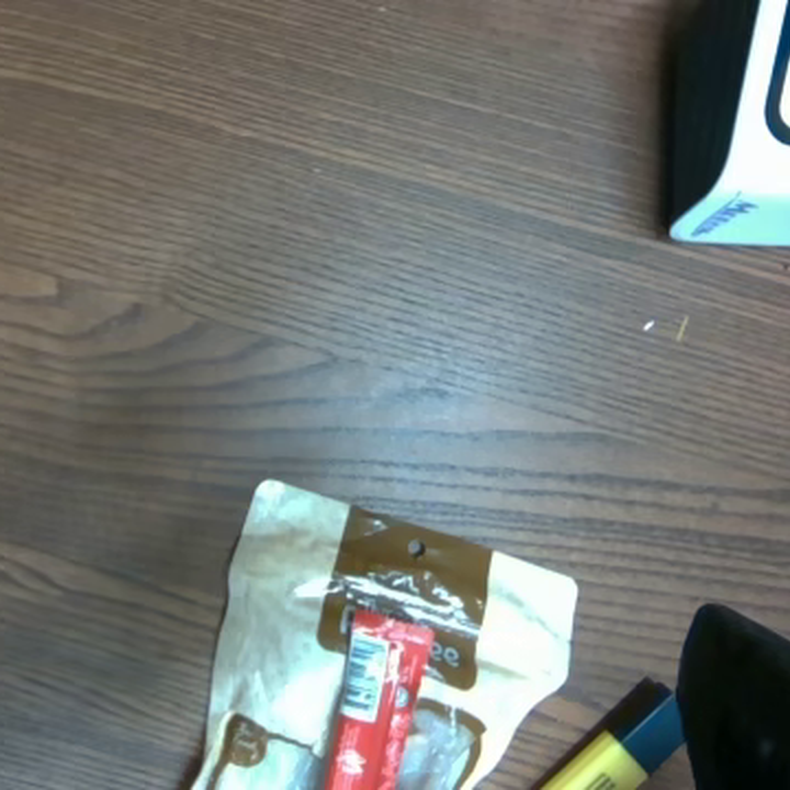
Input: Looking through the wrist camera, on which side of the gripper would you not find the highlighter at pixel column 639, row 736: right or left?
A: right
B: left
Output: B: left
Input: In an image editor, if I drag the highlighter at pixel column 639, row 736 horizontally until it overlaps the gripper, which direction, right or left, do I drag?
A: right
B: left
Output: B: left
